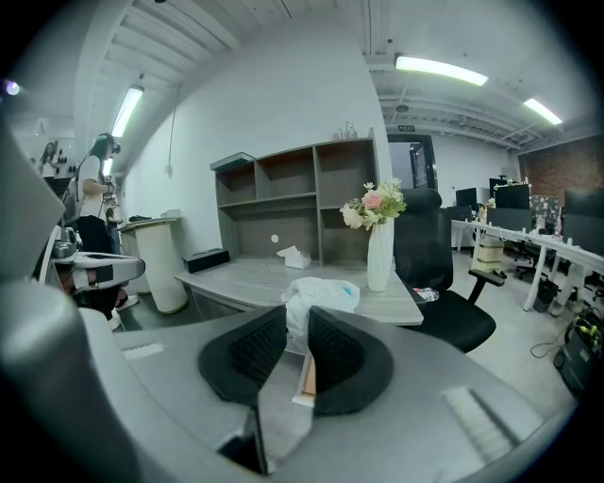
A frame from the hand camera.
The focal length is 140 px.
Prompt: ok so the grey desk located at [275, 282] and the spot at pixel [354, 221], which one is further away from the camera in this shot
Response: Probably the grey desk located at [275, 282].

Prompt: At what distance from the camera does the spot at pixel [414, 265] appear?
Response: I'd estimate 75.7 cm.

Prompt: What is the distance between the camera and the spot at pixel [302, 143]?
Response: Maybe 68.9 cm.

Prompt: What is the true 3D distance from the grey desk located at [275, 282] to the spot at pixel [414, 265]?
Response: About 85.2 cm, straight-line.

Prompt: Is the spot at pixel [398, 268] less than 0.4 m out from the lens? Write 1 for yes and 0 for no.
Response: 0

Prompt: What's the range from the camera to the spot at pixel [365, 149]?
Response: Close to 57.0 cm.

